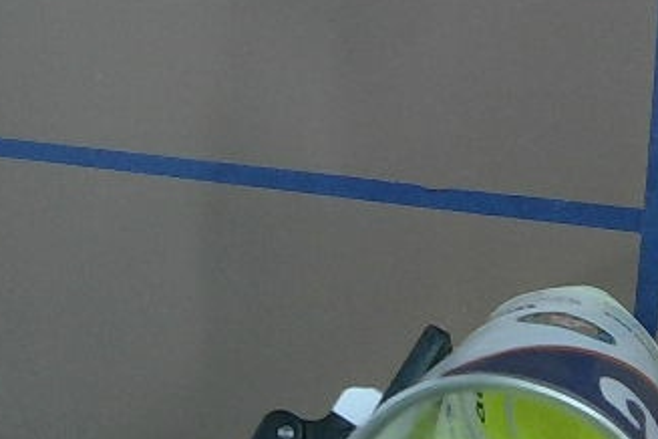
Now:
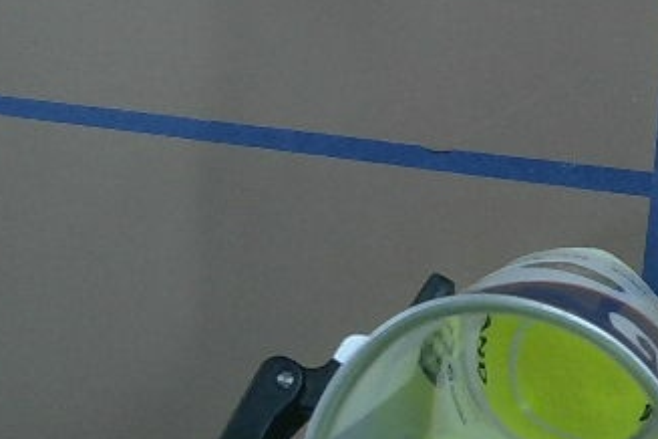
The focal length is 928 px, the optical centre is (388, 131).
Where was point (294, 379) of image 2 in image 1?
[295, 433]
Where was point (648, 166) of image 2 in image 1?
[638, 202]
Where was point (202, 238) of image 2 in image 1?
[206, 277]
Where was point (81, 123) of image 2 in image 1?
[87, 165]
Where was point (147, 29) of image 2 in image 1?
[150, 72]
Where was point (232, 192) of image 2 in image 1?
[235, 231]
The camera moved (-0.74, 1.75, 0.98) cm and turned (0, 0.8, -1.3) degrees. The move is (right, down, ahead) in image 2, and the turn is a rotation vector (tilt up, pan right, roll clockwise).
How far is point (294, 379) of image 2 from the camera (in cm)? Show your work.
In image 1: (295, 433)
Lens distortion: small
Corrected for the turn = (295, 433) rotated by (0, -0.8, 1.3) degrees = (275, 431)
Shift in y = 431 - 379 = 52 px
Pixels from centre = 431 - 131 = 300 px
Depth = (focal length · move down - pixels from centre · move ahead) / shift = (928 · 1.75 - 300 · 0.98) / 52 = (1624 - 294) / 52 = 1330 / 52 = 25.6 cm
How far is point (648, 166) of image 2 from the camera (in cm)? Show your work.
In image 1: (638, 202)
Lens distortion: small
Corrected for the turn = (638, 202) rotated by (0, -0.8, 1.3) degrees = (622, 207)
Shift in y = 207 - 166 = 41 px
Pixels from centre = 207 - 131 = 76 px
Depth = (focal length · move down - pixels from centre · move ahead) / shift = (928 · 1.75 - 76 · 0.98) / 41 = (1624 - 74.48) / 41 = 1549.52 / 41 = 37.8 cm
